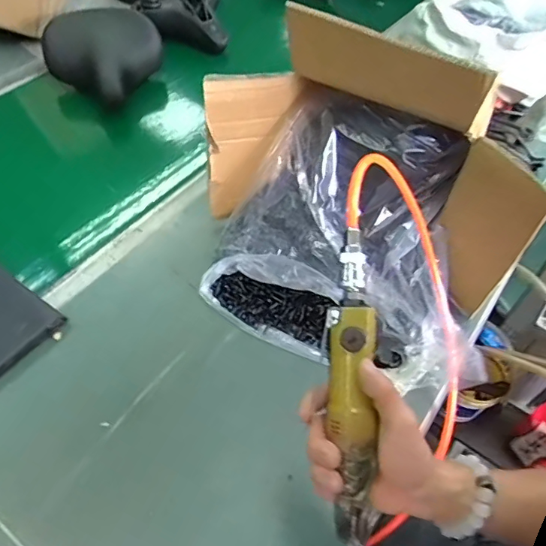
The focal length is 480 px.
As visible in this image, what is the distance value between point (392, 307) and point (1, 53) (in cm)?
107.6

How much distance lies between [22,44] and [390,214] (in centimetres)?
97.6

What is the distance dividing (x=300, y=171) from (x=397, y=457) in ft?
1.40

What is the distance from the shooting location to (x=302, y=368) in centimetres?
63.8

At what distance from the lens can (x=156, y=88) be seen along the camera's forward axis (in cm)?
110.6

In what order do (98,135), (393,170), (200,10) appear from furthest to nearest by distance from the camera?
(200,10)
(98,135)
(393,170)

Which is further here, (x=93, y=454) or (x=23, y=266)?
(x=23, y=266)

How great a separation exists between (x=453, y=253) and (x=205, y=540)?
48.9 cm

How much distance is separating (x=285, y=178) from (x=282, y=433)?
0.35 m

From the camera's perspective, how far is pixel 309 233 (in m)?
0.69

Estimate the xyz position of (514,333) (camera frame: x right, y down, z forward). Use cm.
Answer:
(52.3, 13.1, 105.4)

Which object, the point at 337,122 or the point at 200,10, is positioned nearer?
the point at 337,122

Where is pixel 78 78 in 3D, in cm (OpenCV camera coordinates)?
(-39.5, -39.4, 98.0)

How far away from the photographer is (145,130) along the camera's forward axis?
1.00 metres

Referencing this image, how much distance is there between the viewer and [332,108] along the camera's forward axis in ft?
2.13

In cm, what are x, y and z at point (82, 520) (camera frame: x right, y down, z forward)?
(-20.8, 27.1, 51.2)

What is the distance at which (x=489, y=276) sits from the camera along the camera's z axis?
680 millimetres

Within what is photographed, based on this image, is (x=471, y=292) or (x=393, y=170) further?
(x=471, y=292)

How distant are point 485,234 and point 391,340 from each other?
0.602 ft

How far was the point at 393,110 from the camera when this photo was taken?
61.3 centimetres

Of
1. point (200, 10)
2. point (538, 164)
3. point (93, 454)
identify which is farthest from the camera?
point (200, 10)

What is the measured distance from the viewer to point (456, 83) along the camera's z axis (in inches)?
20.02

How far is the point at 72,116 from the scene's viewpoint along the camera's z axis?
3.573 ft
